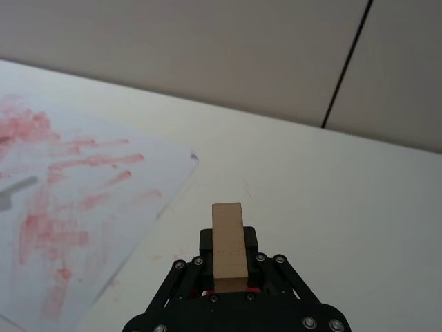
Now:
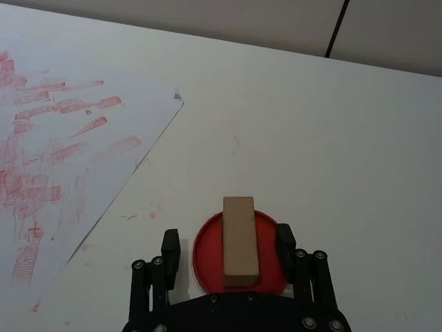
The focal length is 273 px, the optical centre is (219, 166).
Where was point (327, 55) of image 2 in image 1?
[323, 125]
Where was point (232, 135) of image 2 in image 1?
[242, 191]
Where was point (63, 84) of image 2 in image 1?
[93, 141]
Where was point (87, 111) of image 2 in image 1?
[113, 166]
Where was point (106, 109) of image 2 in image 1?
[130, 164]
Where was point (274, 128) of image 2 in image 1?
[278, 186]
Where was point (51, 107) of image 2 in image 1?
[81, 161]
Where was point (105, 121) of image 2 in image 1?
[129, 175]
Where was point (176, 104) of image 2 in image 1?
[192, 163]
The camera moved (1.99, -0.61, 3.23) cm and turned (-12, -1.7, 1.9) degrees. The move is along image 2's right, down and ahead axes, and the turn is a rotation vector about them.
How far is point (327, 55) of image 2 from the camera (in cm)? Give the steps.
In image 1: (323, 125)
Lens distortion: small
Without the rotation = (323, 125) rotated by (12, 1.7, -1.9) degrees = (336, 59)
Parallax in x = 336 − 327 = 9 px, too small to triangulate
Estimated depth ≈ 30.8 cm
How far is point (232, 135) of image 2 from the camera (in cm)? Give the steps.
In image 1: (242, 191)
Lens distortion: small
Without the rotation = (242, 191) rotated by (12, 1.7, -1.9) degrees = (250, 133)
Parallax in x = 250 − 232 = 18 px
Pixels from centre = 250 − 219 = 31 px
Depth = (focal length × move right − pixels from centre × move ahead) / parallax = (273 × 1.99 − 31 × 3.23) / 18 = (543.27 − 100.13) / 18 = 443.14 / 18 = 24.6 cm
